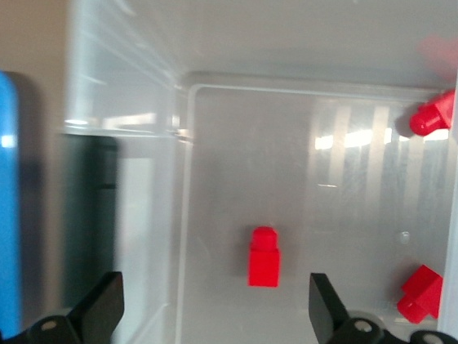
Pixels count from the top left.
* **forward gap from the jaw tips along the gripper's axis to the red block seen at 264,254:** 15.0 cm
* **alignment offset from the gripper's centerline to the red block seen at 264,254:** Right: 3.9 cm, down: 3.4 cm
